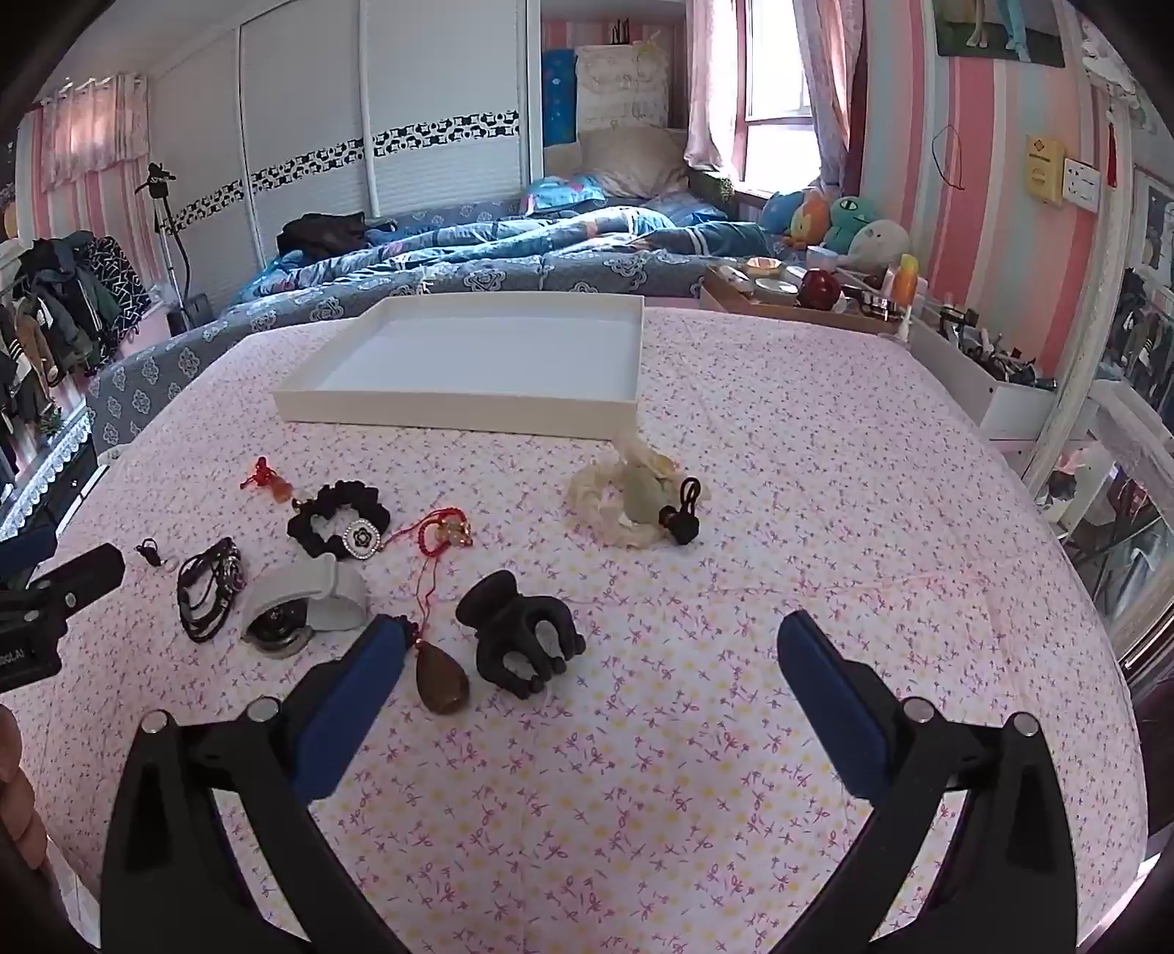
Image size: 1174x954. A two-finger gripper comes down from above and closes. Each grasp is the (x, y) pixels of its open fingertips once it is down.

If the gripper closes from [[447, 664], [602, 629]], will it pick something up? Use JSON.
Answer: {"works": true}

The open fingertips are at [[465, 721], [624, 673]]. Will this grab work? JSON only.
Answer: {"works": false, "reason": "slips"}

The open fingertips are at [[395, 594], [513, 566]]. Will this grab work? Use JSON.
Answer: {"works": false, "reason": "misses"}

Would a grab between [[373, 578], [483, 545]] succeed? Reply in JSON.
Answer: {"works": false, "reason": "slips"}

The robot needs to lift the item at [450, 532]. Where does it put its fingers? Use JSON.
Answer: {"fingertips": [[388, 544], [504, 526]]}

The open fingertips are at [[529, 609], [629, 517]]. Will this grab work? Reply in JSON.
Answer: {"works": false, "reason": "finger_hits_object"}

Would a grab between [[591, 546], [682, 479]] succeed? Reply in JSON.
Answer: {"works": true}

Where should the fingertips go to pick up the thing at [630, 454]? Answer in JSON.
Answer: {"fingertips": [[613, 462], [716, 535]]}

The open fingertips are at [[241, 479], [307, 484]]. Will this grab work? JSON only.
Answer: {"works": false, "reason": "slips"}

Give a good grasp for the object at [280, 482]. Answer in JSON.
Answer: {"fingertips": [[258, 500], [272, 461]]}

